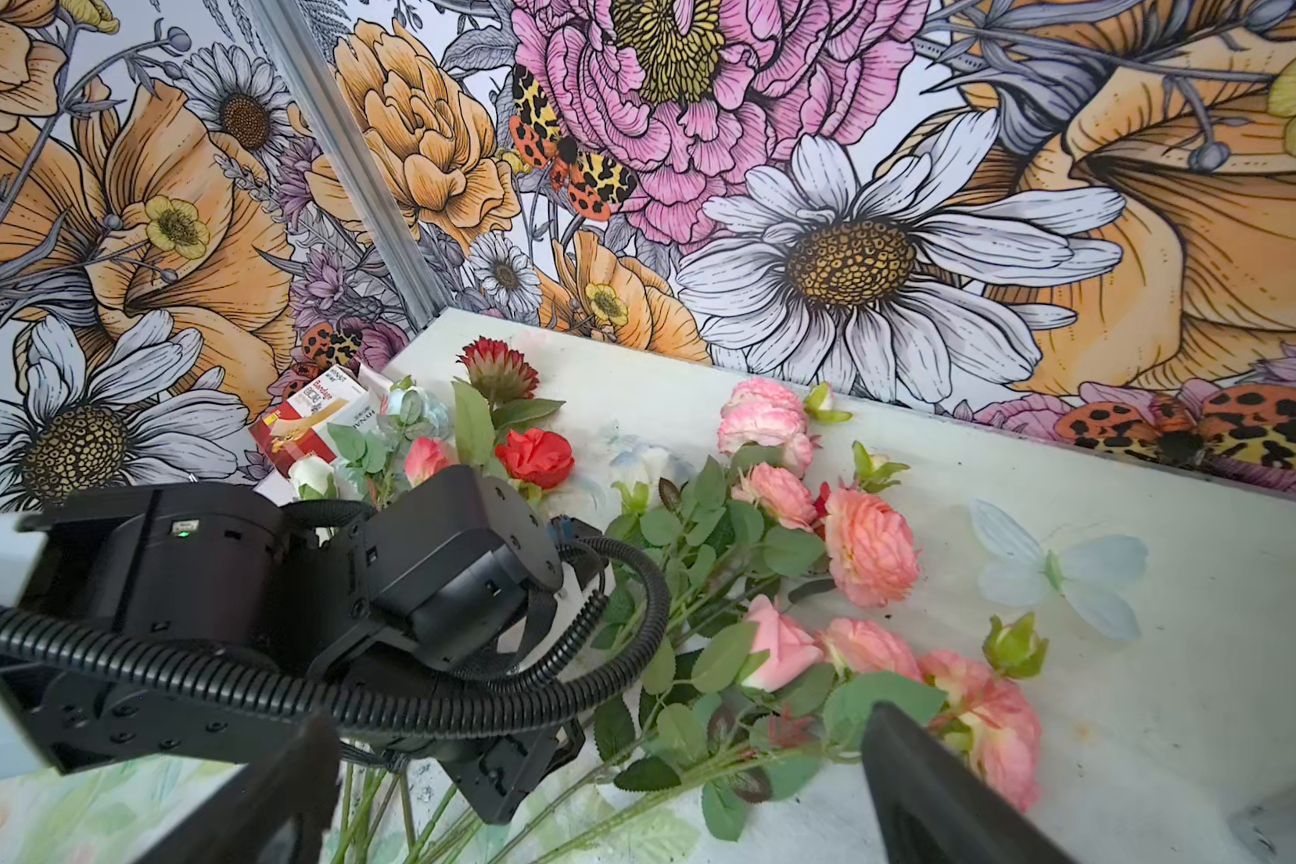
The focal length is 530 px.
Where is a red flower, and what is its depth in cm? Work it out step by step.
Position in the image: (536, 456)
Edge pixels: (503, 444), (571, 469)
Apparent size = √((571 − 503)² + (469 − 444)²) = 72 px
Real size ≈ 7.0 cm
Depth = focal length × real size / apparent size = 530 × 7.0 / 72 = 51.5 cm
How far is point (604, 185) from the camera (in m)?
0.539
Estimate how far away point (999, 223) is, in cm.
37.9
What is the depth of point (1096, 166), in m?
0.331
